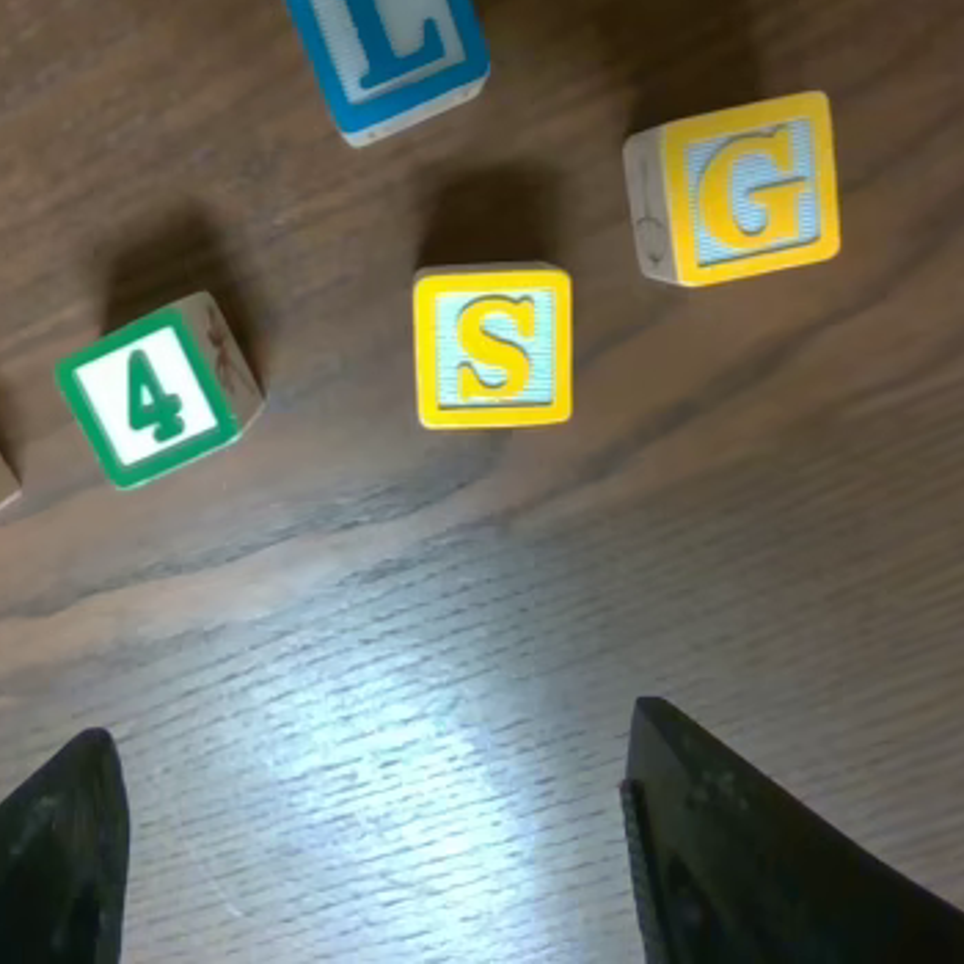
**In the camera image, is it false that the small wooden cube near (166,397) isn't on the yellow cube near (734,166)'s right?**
no

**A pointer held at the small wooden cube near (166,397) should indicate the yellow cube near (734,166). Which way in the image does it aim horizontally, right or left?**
right

